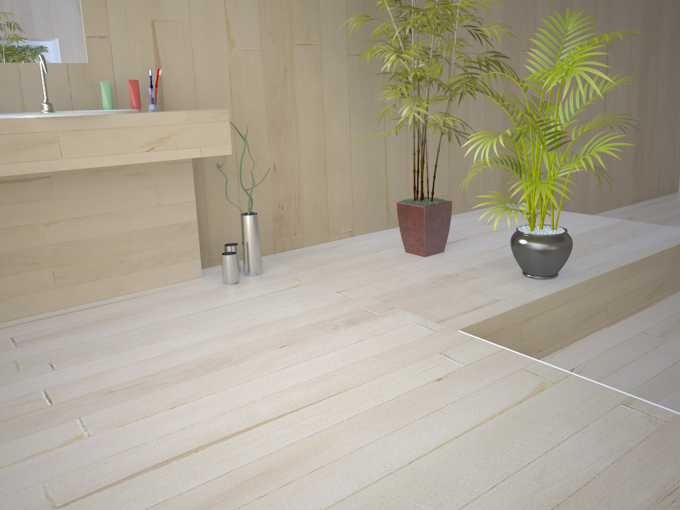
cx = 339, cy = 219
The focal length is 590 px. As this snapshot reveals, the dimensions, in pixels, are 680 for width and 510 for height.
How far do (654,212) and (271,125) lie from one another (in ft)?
12.1

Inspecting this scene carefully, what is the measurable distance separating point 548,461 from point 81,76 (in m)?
2.22

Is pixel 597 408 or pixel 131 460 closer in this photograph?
pixel 131 460

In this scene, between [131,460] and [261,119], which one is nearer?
[131,460]

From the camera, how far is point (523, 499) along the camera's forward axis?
1.18 meters

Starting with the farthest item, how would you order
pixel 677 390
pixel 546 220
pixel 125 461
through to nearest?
pixel 546 220
pixel 677 390
pixel 125 461

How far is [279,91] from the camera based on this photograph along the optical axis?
3020mm

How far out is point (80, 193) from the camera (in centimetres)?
238

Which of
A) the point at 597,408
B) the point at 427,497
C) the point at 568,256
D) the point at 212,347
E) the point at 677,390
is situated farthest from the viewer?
the point at 568,256

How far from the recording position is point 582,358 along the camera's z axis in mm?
2374

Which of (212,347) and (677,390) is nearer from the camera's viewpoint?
(212,347)

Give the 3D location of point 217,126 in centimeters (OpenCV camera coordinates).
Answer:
(-47, -36, 227)

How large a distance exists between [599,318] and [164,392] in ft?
6.28

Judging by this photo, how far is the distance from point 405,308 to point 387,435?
87 cm

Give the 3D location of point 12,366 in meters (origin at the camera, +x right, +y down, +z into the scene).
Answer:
(-1.05, 0.47, 1.88)

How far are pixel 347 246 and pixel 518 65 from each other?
1.98 metres

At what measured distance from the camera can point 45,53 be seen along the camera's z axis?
2.35 meters

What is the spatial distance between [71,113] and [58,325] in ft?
2.71

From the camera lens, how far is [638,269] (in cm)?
279

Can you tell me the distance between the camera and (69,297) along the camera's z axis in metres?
2.41

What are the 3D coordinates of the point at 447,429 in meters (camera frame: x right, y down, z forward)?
(0.26, 0.51, 1.43)

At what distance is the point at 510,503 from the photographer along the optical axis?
1.17m

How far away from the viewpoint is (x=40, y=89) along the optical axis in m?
2.36
